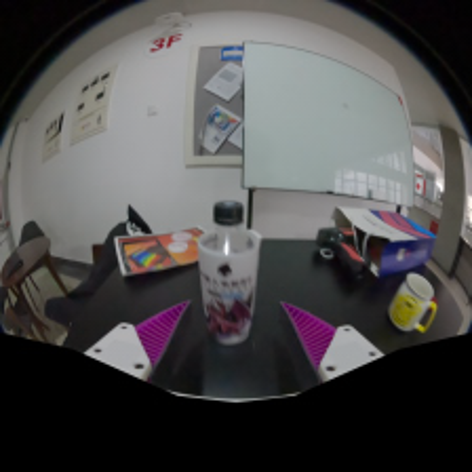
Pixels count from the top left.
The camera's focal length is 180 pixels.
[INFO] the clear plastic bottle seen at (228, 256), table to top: 7.2 in
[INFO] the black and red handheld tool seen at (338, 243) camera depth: 17.2 in
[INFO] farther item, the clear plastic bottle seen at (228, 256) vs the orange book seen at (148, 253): the orange book
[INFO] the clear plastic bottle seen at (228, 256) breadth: 2.3 in
